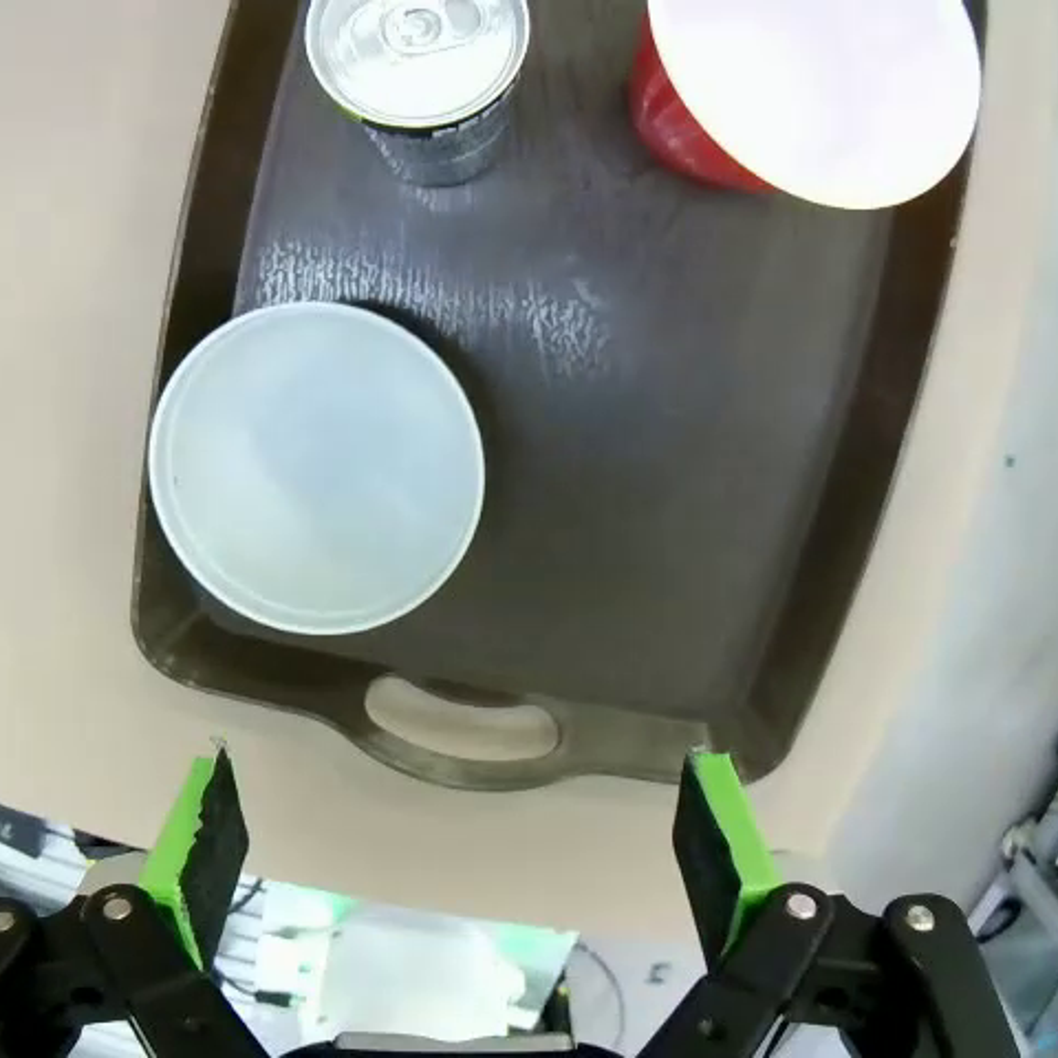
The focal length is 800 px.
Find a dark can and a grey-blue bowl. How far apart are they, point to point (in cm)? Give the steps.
Dark can: at (419, 67), depth ≈ 16.0 cm
Grey-blue bowl: at (316, 470), depth ≈ 31.0 cm
Difference in the image plane ≈ 9.2 cm
Depth difference = 31.0 − 16.0 = 15.0 cm
Distance = √(difference in the image plane² + depth difference²) = √(9.2² + 15.0²) = 17.6 cm
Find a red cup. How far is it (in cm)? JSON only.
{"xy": [803, 91], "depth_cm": 16.6}
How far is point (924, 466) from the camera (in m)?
0.308
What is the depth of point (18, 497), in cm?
32.1
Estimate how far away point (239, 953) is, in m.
0.598
